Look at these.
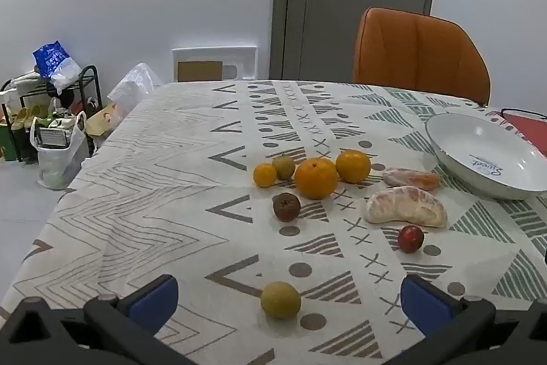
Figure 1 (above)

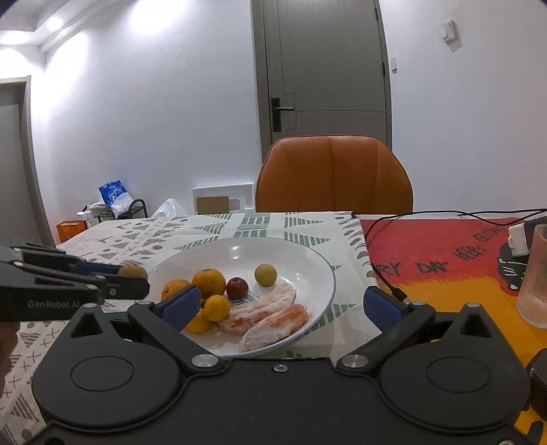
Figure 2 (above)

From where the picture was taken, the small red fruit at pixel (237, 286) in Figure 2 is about 10.5 in away.
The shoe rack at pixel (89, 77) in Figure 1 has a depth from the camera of 60.9 in.
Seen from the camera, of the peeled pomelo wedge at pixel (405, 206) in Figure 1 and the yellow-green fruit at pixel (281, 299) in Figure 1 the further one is the peeled pomelo wedge.
